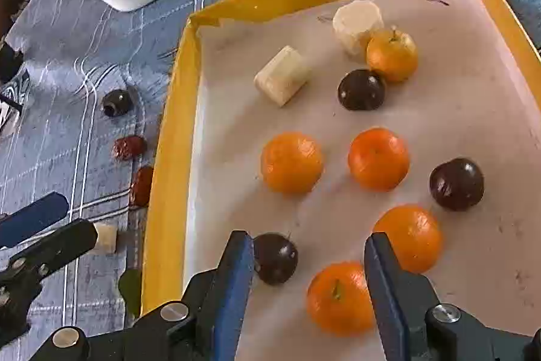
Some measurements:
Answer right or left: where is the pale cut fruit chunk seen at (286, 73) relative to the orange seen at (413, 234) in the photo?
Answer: Left.
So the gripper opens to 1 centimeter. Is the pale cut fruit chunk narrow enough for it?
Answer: No.
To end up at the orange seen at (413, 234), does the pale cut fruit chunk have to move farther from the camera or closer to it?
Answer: Closer.
